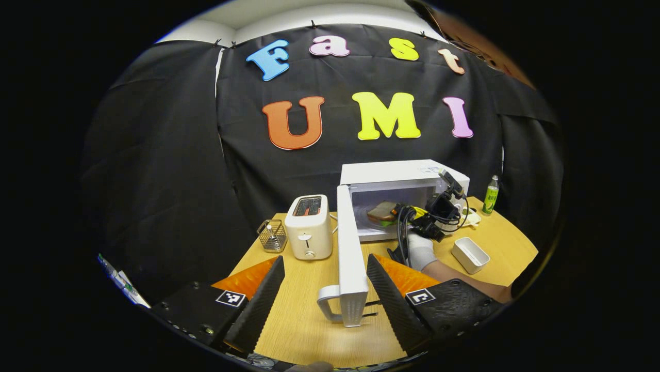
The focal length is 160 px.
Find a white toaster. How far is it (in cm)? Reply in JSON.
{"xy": [308, 226], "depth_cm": 41.3}
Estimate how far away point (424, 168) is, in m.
0.503
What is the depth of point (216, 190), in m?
0.670
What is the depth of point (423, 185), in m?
0.413
